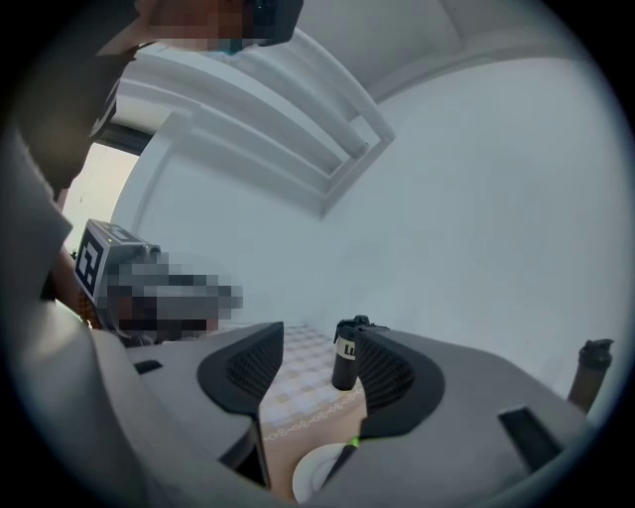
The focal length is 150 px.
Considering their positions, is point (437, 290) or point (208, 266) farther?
point (208, 266)

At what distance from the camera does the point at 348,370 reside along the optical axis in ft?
1.124

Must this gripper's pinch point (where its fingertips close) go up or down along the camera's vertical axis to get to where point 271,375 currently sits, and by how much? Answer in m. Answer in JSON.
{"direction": "down", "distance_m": 0.036}

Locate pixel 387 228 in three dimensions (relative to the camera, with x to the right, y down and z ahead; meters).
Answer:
(0.321, -0.106, 0.652)

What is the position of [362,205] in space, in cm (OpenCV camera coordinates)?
(25.0, -25.6, 79.9)

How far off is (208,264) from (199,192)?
1.133ft

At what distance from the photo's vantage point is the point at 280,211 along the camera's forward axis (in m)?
0.857

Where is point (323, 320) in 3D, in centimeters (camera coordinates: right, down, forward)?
(3.4, 38.7, 79.1)

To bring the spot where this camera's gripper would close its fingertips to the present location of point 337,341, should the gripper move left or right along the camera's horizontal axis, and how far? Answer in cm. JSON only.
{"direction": "right", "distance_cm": 6.3}

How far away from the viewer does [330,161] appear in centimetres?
105.8

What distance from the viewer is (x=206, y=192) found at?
23.70 inches

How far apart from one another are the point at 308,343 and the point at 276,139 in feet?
3.967

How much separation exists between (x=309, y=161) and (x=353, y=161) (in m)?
0.329

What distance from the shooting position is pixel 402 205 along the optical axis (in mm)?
617

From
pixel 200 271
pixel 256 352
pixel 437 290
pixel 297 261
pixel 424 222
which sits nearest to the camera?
pixel 256 352

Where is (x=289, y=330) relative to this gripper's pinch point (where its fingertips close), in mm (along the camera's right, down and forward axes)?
(-144, 365, 622)

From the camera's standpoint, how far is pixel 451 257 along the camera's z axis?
1.383 ft

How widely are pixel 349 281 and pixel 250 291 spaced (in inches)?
20.08

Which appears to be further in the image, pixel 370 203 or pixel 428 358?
pixel 370 203

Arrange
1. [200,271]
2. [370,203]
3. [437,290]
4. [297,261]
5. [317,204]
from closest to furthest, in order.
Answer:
1. [437,290]
2. [200,271]
3. [370,203]
4. [297,261]
5. [317,204]

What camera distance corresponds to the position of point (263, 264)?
775 millimetres

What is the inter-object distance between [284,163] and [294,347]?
1038 mm

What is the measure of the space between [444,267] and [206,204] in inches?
40.57

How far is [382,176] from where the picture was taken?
0.735 meters

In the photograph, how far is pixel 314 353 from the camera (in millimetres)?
532

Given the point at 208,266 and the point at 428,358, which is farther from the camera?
the point at 208,266

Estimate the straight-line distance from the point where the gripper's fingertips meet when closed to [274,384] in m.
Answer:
0.384
